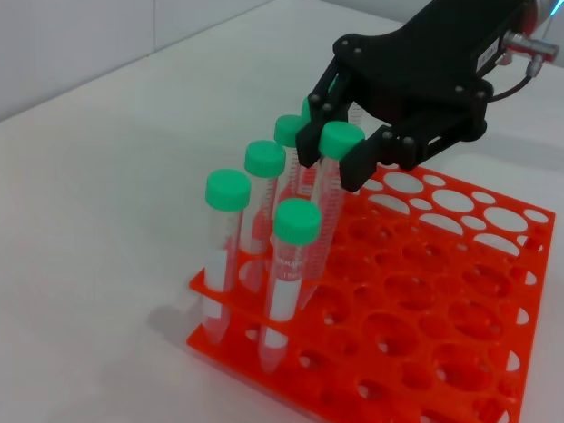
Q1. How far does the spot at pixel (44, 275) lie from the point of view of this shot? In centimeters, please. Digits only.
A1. 34.8

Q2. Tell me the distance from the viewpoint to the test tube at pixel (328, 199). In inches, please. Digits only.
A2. 11.2

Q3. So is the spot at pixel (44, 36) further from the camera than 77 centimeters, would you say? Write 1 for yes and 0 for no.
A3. 0

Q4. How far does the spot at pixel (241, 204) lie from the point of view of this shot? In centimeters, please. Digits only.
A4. 25.7

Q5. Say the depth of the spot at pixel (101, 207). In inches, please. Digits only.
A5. 16.1

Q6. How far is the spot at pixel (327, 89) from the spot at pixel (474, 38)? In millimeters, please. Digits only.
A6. 75

